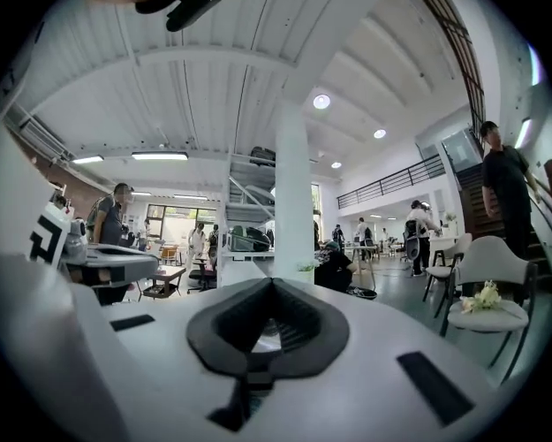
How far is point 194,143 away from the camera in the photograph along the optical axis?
210.9 centimetres

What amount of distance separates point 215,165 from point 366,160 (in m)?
6.785

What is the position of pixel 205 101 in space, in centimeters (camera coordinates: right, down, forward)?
(-95.8, -161.7, 128.8)

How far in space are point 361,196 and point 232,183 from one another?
262.89 inches

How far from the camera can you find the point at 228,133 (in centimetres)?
198.1

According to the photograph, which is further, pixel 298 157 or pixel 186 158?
pixel 186 158

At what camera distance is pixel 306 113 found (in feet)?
11.848

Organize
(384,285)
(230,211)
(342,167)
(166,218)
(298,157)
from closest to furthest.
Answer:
(298,157), (230,211), (384,285), (166,218), (342,167)

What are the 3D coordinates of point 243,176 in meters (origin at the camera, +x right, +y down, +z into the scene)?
(-0.377, -0.514, 1.465)

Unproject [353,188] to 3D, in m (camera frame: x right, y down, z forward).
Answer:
(4.148, -1.686, 6.428)

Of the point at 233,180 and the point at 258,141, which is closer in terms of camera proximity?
the point at 233,180

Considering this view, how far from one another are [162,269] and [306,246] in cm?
197.0

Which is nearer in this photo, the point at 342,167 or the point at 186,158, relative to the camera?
the point at 186,158

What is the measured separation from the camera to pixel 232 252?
1091mm

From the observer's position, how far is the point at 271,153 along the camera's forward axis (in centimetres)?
127.9

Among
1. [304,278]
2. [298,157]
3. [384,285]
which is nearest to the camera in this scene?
[304,278]

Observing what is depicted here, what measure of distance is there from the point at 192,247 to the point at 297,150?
11.309ft

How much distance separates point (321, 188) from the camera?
676.0 cm

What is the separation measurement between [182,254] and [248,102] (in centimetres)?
525.6

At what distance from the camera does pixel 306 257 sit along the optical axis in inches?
37.50

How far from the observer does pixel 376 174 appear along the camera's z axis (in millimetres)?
5186

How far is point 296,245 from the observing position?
94.5cm

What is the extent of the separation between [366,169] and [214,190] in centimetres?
690.9
